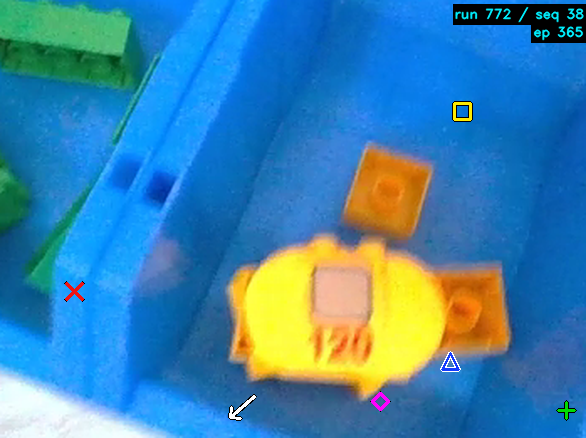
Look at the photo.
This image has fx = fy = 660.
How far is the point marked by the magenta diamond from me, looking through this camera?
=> 280mm
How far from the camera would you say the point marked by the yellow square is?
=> 321mm
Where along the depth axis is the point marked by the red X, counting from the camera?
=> 185mm
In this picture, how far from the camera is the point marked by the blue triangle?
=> 284mm
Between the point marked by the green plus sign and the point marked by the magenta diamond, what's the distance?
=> 104mm
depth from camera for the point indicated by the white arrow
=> 225mm
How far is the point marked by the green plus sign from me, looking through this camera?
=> 188mm
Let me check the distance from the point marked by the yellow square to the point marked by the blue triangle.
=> 122mm
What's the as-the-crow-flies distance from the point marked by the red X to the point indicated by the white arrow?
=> 74mm
